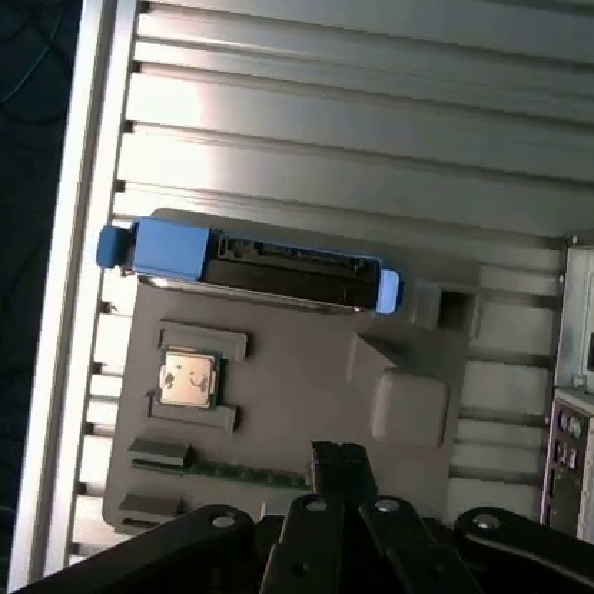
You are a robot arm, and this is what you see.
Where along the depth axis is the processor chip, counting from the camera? I'd estimate 35.1 cm.
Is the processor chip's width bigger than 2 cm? yes
